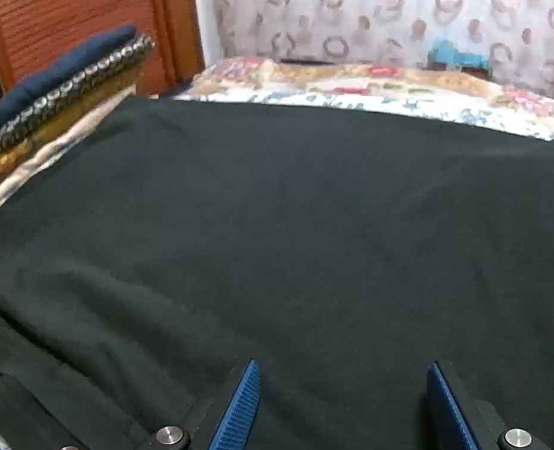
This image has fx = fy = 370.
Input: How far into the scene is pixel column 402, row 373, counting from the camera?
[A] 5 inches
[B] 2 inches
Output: A
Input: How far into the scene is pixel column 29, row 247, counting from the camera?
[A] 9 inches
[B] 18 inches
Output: A
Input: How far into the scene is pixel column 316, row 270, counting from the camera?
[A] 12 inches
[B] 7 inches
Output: B
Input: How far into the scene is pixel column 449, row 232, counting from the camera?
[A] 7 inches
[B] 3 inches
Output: A
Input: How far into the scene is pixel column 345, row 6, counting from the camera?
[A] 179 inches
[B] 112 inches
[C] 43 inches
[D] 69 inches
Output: D
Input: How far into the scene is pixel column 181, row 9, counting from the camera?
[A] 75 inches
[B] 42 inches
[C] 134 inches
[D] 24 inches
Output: A
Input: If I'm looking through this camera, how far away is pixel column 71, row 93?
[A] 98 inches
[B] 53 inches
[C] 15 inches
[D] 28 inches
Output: C
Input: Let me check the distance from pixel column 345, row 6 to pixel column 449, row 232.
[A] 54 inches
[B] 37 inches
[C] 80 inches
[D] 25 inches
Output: C
